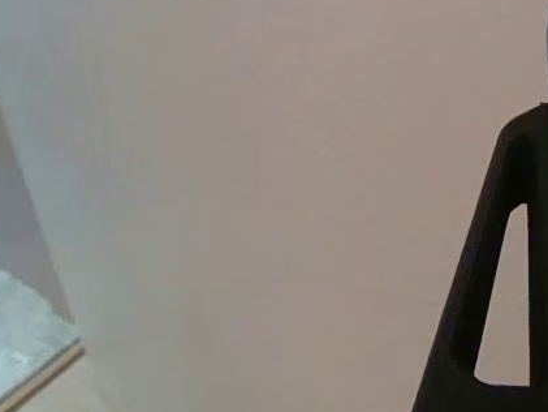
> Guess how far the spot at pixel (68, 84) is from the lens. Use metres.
0.603
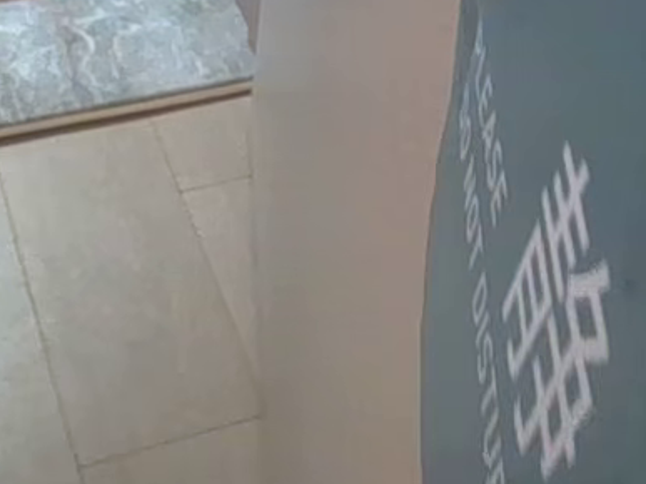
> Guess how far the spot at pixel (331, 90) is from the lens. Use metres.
0.664
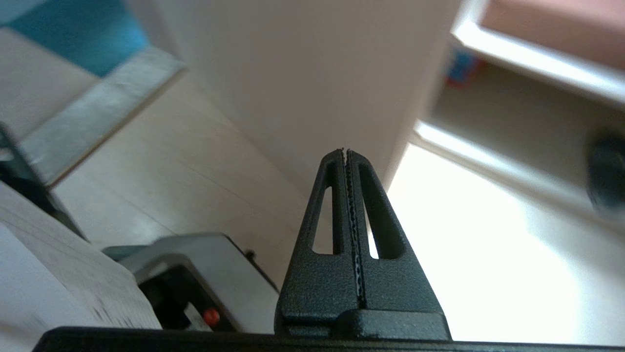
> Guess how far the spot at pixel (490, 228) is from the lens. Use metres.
0.909
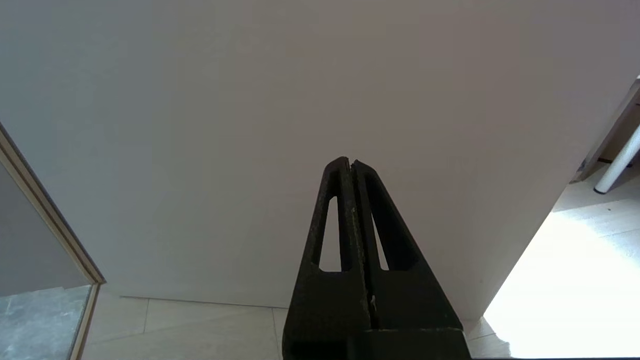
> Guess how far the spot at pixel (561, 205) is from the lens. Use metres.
1.159
